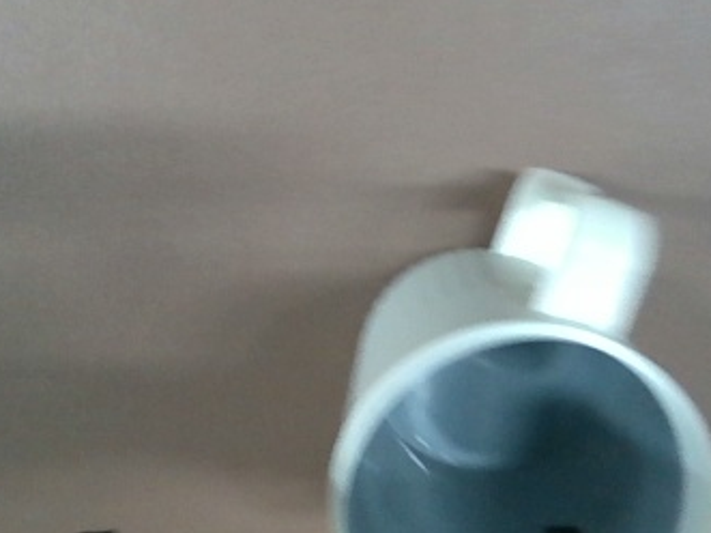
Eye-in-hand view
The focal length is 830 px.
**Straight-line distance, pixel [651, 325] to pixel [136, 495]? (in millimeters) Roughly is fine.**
approx. 179 millimetres

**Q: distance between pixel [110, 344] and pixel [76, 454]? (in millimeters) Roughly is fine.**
approx. 41 millimetres

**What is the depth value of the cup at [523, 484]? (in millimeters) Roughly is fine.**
approx. 246 millimetres

